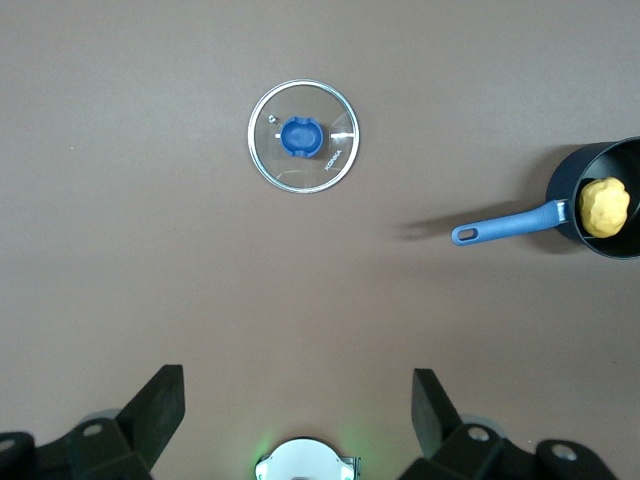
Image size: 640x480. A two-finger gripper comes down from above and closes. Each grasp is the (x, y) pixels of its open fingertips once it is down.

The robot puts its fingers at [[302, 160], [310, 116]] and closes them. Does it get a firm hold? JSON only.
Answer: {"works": true}

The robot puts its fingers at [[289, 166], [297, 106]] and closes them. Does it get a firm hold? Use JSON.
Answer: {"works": true}

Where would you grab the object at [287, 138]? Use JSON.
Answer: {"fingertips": [[288, 160], [317, 115]]}

